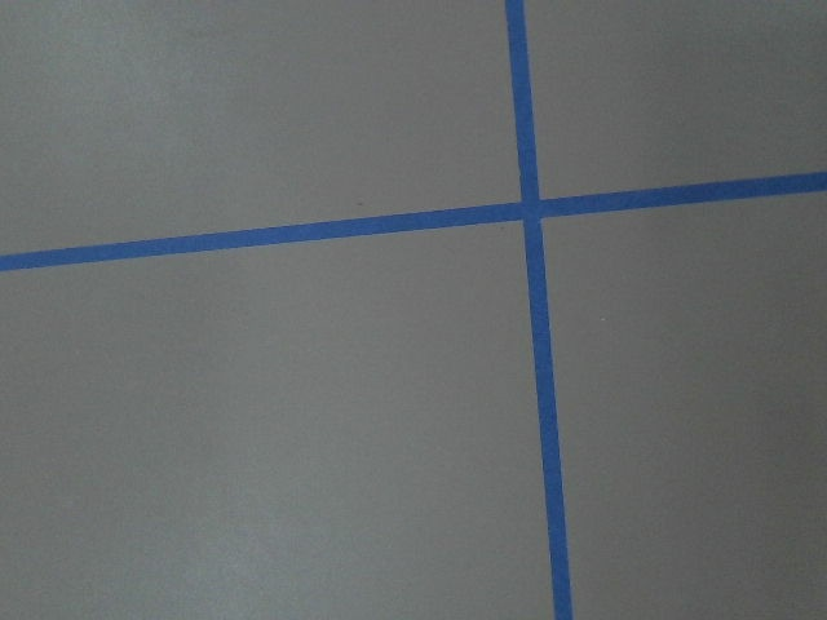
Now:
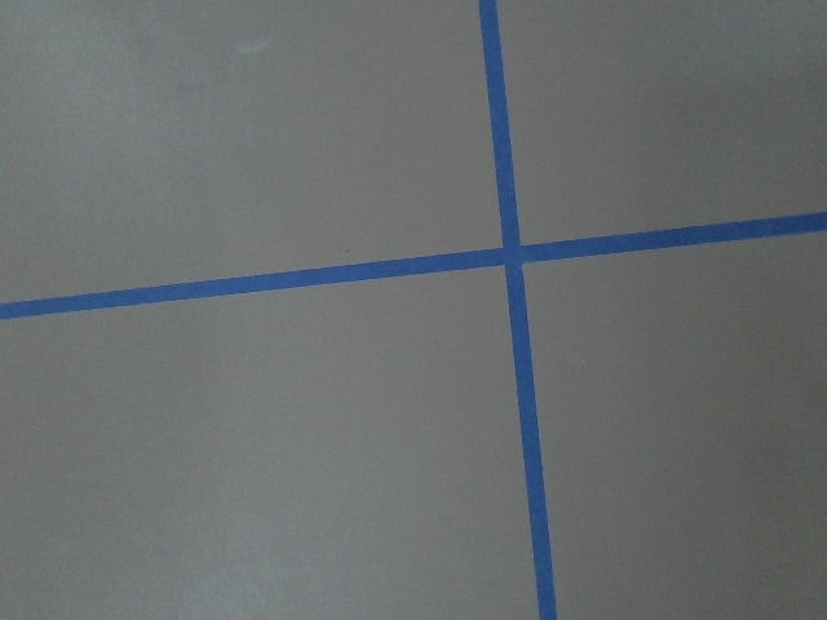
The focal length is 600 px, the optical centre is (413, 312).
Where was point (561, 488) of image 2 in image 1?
[575, 449]
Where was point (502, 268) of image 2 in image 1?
[520, 223]
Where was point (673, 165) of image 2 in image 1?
[698, 119]
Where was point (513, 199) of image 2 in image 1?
[533, 152]
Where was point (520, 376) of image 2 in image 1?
[535, 334]
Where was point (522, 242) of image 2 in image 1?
[541, 196]
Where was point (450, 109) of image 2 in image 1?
[469, 58]
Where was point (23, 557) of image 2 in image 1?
[22, 515]
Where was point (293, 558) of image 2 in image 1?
[300, 518]
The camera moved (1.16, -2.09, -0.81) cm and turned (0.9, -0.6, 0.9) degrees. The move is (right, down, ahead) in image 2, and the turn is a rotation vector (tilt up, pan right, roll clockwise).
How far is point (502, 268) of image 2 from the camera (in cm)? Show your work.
Same point in image 1: (520, 223)
Lens distortion: small
Corrected for the turn = (520, 223) rotated by (-0.9, 0.6, -0.9) degrees = (525, 231)
Shift in y = 231 - 268 = -37 px
Pixels from centre = 231 - 312 = -81 px
Depth = (focal length * move down - pixels from centre * move ahead) / shift = (600 * (-2.09) - (-81) * (-0.81)) / (-37) = (-1254 - 65.61) / (-37) = -1319.61 / (-37) = 35.7 cm
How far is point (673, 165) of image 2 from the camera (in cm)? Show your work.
Same point in image 1: (698, 119)
Lens distortion: small
Corrected for the turn = (698, 119) rotated by (-0.9, 0.6, -0.9) degrees = (701, 124)
Shift in y = 124 - 165 = -41 px
Pixels from centre = 124 - 312 = -188 px
Depth = (focal length * move down - pixels from centre * move ahead) / shift = (600 * (-2.09) - (-188) * (-0.81)) / (-41) = (-1254 - 152.28) / (-41) = -1406.28 / (-41) = 34.3 cm
